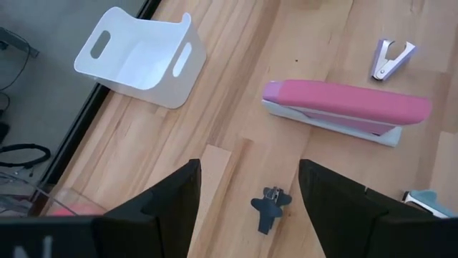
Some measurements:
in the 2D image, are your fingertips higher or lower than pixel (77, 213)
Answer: higher
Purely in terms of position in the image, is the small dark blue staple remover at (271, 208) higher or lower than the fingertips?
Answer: lower
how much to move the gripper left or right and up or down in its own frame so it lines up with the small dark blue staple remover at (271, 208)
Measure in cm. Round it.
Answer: right: 3, then down: 11
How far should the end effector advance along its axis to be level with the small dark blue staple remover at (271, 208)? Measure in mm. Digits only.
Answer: 114
